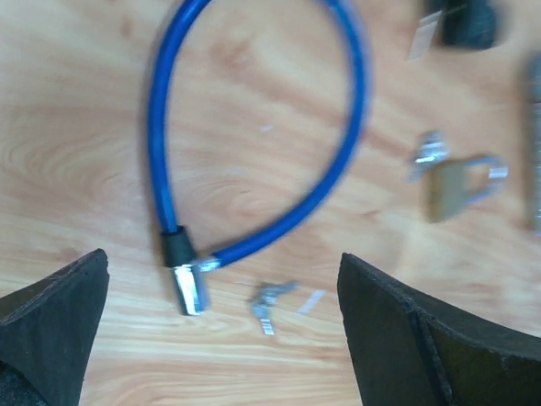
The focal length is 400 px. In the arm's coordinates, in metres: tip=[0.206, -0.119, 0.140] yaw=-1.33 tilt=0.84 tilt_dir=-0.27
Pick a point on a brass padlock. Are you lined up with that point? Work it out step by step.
Brass padlock: pixel (452, 194)
Where the gripper would land if lowered vertically: (129, 210)
Gap right in the image ≈ 0.322 m
Gap up in the image ≈ -0.003 m
Image right, in the arm's axes = (cos(yaw), sin(yaw)) = (cos(-1.33), sin(-1.33)) = (0.238, -0.971)
Image up, in the arm's axes = (-sin(yaw), cos(yaw)) = (0.971, 0.238)
Move = gap right × image right + gap up × image up = 0.322 × (0.238, -0.971) + (-0.003) × (0.971, 0.238) = (0.074, -0.313) m
New position = tip + move = (0.206, -0.119) + (0.074, -0.313) = (0.280, -0.432) m
Distance to move = √(0.074² + (-0.313)²) = 0.322 m
Lined up (within 0.02 m)? 0.322 ≥ 0.02, so no
